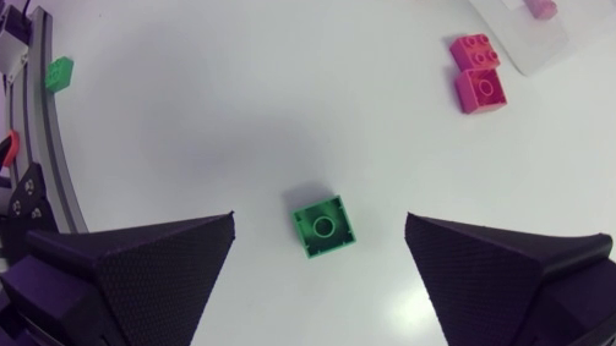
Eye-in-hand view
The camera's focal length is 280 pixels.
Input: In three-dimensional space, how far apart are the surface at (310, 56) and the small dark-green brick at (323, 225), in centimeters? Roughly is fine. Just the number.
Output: 13
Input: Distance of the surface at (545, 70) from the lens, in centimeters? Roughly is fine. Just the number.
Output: 19
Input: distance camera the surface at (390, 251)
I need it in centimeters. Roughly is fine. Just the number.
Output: 19
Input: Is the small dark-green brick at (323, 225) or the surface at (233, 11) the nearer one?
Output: small dark-green brick at (323, 225)
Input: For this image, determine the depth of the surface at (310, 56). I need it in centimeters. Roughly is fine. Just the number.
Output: 20
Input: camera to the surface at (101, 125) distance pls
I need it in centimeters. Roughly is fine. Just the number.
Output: 21
